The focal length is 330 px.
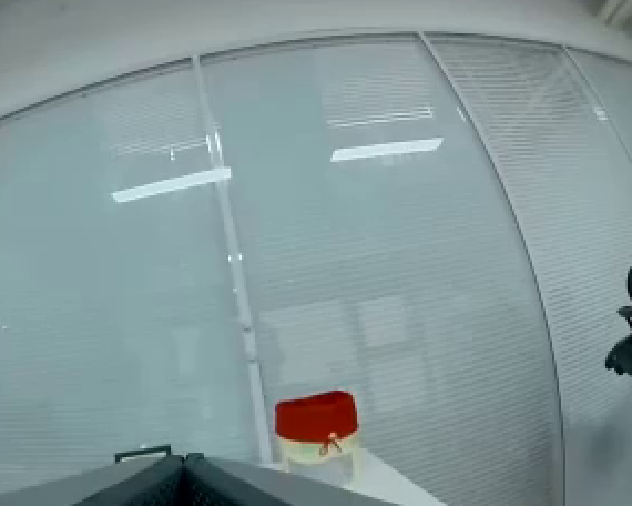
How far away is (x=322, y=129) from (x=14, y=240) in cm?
124.4

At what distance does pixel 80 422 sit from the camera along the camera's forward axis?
766mm

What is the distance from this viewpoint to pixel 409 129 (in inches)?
52.36

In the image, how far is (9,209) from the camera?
934 millimetres

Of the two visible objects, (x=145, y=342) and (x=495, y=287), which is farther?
(x=495, y=287)

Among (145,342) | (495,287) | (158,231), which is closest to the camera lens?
(145,342)

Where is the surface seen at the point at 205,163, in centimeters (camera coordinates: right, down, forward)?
(-37.7, -32.8, 113.6)

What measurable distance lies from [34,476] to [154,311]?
2.305ft

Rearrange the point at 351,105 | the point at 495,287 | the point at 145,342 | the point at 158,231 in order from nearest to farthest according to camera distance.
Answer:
the point at 145,342
the point at 158,231
the point at 495,287
the point at 351,105

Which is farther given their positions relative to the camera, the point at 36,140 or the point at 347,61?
the point at 347,61

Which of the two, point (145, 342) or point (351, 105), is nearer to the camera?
point (145, 342)

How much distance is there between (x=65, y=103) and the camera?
1140 mm

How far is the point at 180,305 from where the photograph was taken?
957mm

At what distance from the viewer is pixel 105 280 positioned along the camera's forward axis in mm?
931

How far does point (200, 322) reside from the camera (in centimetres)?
95.3

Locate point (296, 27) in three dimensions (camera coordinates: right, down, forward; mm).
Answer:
(-30, -1044, 1462)

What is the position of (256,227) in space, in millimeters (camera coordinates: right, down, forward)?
(-189, -84, 1084)

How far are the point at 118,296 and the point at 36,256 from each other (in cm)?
37.9

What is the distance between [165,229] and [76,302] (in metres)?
0.39

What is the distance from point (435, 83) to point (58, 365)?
72.47 inches

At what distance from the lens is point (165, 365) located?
0.89 meters

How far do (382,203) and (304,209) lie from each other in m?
0.27

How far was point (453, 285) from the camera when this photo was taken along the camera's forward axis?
1145 mm
